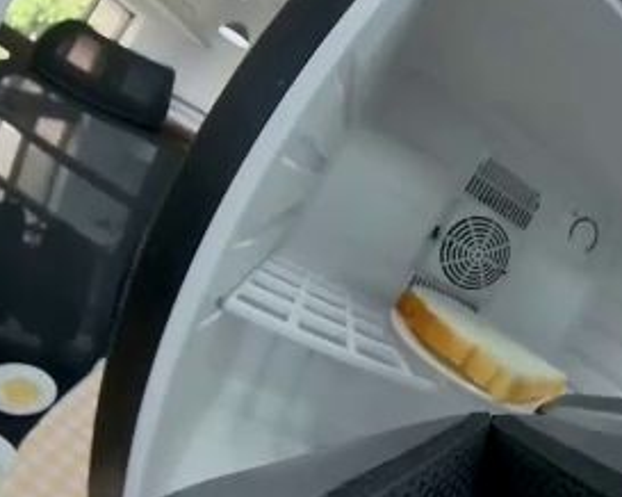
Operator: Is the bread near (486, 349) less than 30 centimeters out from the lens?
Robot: yes
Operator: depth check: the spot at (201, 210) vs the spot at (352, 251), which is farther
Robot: the spot at (352, 251)
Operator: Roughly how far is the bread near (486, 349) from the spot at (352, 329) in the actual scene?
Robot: 8.6 centimeters
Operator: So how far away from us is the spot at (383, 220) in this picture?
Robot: 33.6 centimeters
